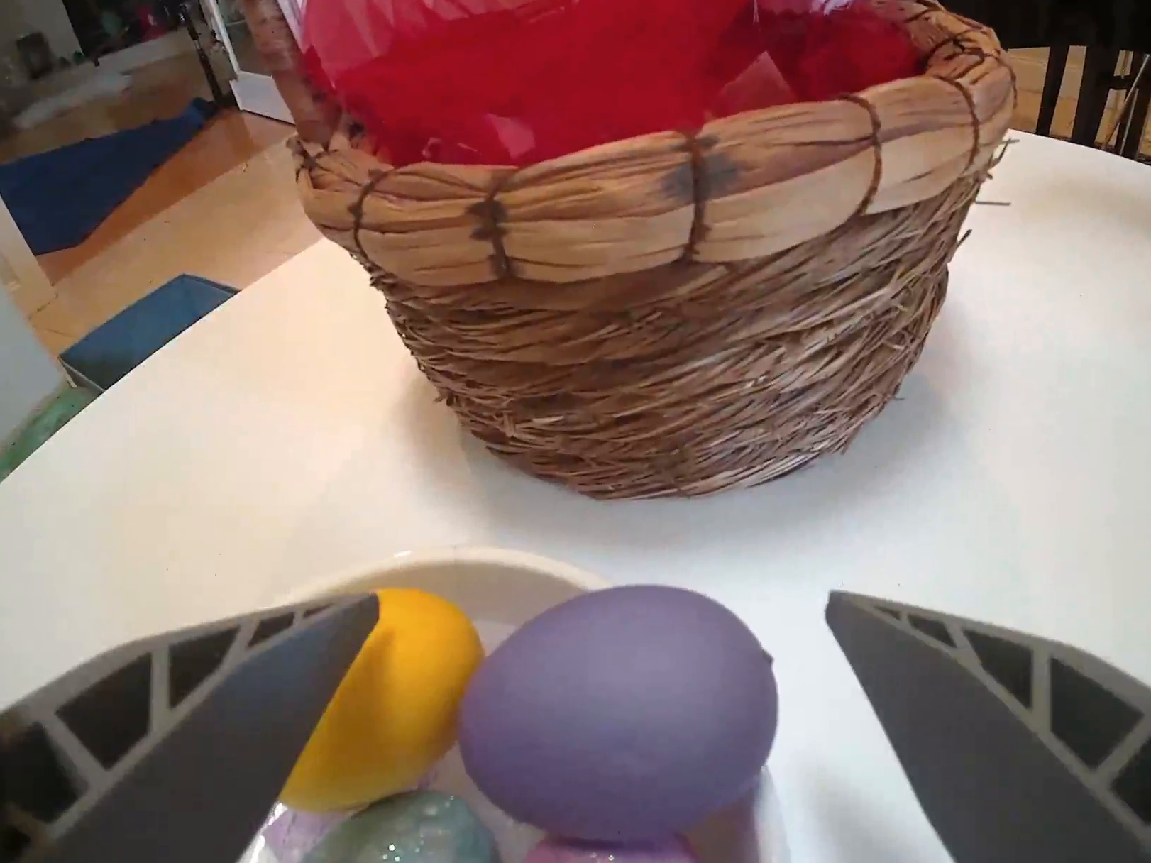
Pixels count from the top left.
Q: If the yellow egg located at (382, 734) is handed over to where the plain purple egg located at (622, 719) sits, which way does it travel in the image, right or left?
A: right
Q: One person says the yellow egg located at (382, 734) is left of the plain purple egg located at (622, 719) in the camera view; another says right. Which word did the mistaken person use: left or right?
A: right
